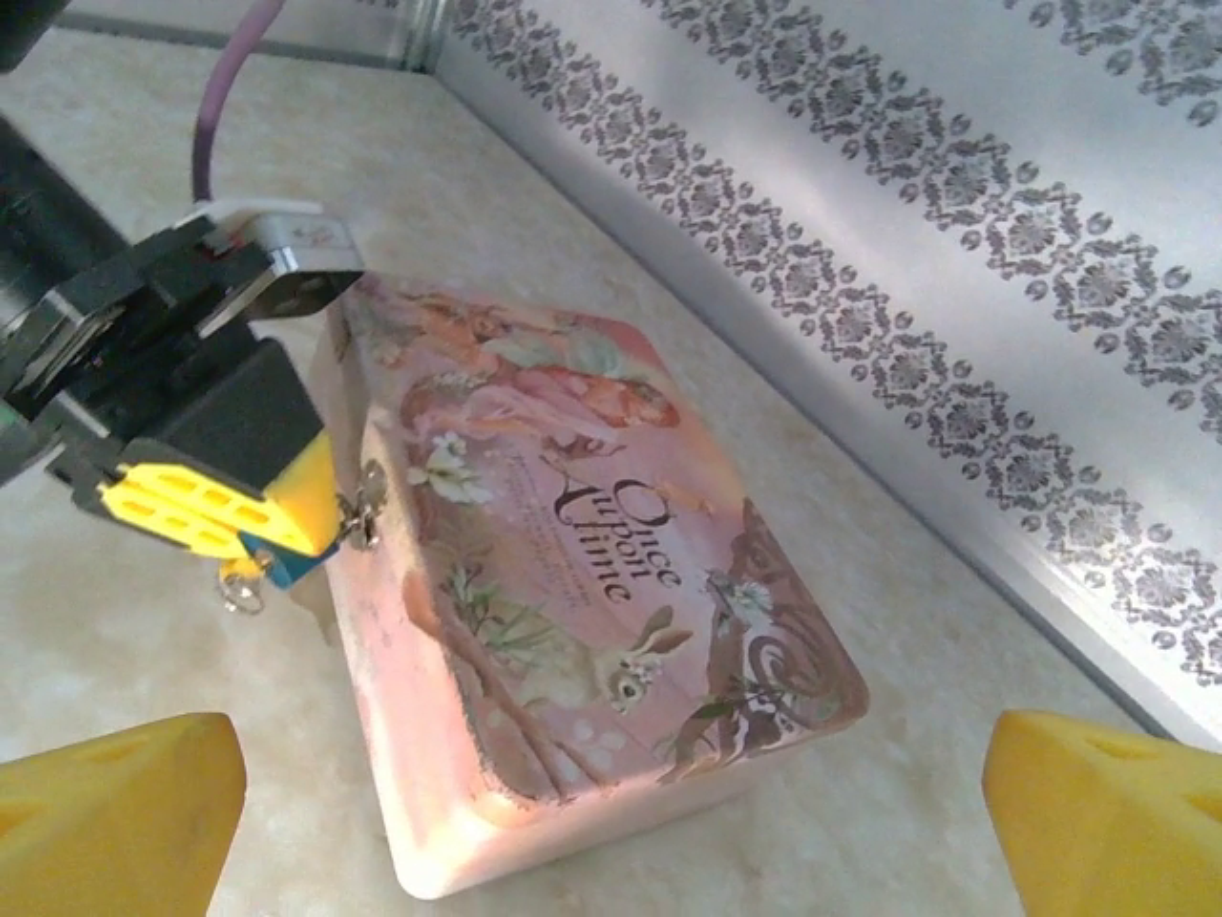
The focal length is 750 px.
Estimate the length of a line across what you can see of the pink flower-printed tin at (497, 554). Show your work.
True span: about 19.1 cm
Endpoints: (337, 608), (736, 475)
Span in the image = sqrt((736 - 337)^2 + (608 - 475)^2) = 421 px
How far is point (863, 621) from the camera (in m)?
0.476
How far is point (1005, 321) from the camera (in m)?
0.557
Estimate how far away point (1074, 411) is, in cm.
54.4
